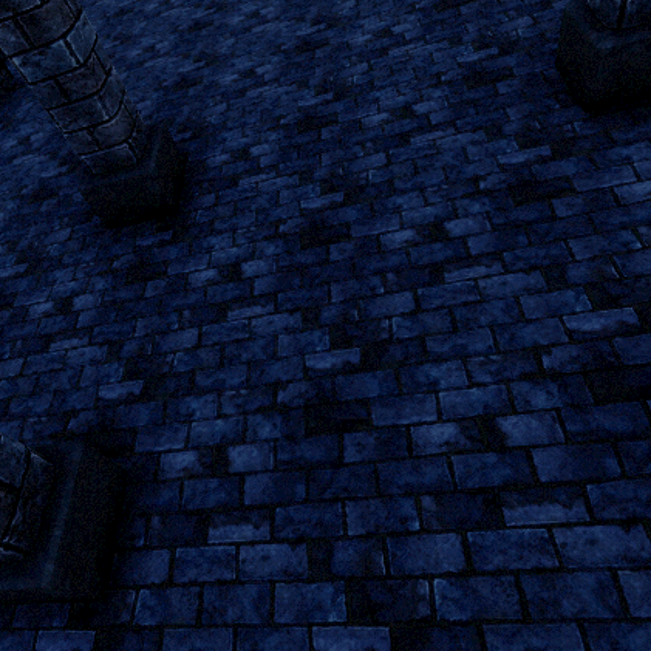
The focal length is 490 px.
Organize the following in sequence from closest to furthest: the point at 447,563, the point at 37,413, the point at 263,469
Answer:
the point at 447,563 < the point at 263,469 < the point at 37,413

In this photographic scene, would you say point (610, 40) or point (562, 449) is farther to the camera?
point (610, 40)

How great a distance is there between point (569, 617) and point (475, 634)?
0.39 metres

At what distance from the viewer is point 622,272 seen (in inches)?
121

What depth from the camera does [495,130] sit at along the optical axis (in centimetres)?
404

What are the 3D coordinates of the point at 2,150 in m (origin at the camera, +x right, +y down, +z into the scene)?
(-4.13, -2.22, 5.92)

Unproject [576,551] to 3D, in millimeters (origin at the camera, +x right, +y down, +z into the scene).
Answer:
(1079, 992, 2286)

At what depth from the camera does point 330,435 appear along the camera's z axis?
2.82m

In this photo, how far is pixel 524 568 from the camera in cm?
228

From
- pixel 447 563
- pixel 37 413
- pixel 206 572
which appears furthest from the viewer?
pixel 37 413

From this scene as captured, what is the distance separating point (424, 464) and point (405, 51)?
4.18m

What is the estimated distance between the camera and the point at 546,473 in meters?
2.49

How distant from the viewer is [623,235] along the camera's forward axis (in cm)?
321

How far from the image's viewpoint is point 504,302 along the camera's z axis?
3.11 m

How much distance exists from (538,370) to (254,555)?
1805 mm

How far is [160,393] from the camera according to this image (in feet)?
10.6

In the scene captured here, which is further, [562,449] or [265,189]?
[265,189]

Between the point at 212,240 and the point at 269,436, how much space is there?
187 centimetres

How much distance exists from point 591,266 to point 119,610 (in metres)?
3.28

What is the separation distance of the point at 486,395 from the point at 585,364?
1.74ft

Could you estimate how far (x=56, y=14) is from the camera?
122 inches

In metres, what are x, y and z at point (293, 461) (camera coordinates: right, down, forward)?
(-0.20, 0.77, 2.77)

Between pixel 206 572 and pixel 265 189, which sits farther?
pixel 265 189
